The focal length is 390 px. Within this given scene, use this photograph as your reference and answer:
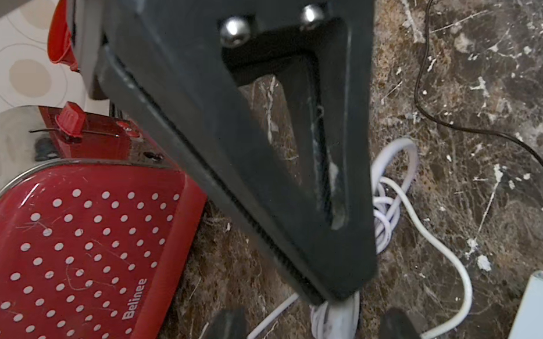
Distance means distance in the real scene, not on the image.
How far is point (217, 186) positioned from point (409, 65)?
0.252m

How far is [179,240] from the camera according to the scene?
0.436 m

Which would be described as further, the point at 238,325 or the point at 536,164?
the point at 536,164

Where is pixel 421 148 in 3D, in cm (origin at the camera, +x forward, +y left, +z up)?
(28.9, -11.5, 1.5)

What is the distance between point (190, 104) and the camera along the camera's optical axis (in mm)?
79

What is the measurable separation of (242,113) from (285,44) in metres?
0.028

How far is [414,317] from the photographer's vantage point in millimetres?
288

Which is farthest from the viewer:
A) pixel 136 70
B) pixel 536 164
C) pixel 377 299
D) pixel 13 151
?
pixel 13 151

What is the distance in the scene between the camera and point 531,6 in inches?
9.42

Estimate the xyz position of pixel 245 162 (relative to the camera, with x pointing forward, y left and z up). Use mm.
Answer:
(85, 5, 2)

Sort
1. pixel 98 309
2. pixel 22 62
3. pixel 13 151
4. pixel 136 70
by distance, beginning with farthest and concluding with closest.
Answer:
pixel 22 62 > pixel 98 309 > pixel 13 151 > pixel 136 70

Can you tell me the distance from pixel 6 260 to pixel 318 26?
0.344 meters

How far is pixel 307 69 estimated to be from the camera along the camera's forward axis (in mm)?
111

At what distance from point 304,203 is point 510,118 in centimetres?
22.2

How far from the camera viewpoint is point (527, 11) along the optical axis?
0.241m

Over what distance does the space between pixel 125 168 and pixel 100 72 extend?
301mm

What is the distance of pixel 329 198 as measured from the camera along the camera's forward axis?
0.339 feet

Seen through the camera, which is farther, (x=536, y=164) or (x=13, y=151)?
(x=13, y=151)

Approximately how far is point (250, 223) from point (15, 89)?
645 millimetres

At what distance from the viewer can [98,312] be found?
1.366ft

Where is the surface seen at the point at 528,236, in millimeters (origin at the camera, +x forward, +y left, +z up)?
(239, -162, -39)

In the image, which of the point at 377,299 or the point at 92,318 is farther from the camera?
the point at 92,318

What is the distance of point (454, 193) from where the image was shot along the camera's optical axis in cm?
27.2
